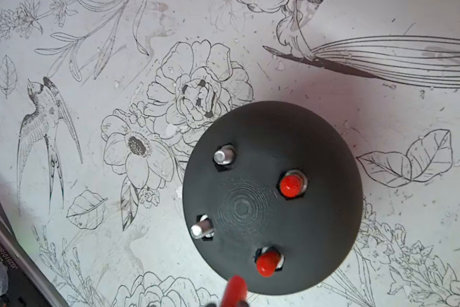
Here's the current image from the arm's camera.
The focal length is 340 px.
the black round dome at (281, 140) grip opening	105 mm
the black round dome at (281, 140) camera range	185 mm
